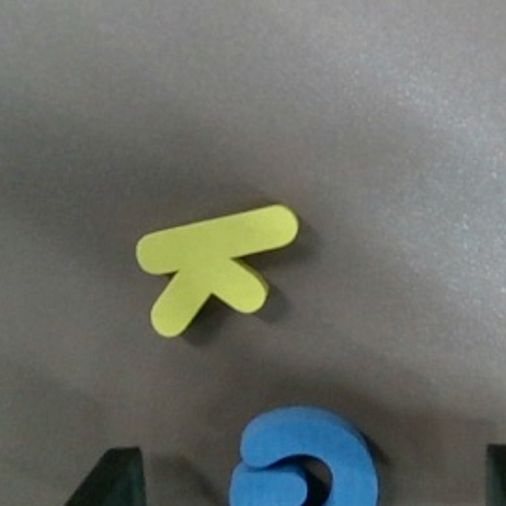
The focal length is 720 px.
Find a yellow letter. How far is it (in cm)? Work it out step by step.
Pixel: (216, 265)
Edges: (212, 217), (233, 310)
Size in the image = √((233 − 212)² + (310 − 217)²) = 95 px
True size ≈ 1.9 cm
Distance from the camera = focal length × true size ÷ size in the image = 720 × 1.9 ÷ 95 = 14.4 cm
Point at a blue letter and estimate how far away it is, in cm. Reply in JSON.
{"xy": [302, 484], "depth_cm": 15.1}
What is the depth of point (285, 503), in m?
0.151
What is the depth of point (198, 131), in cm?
15.2
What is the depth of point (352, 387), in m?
0.157
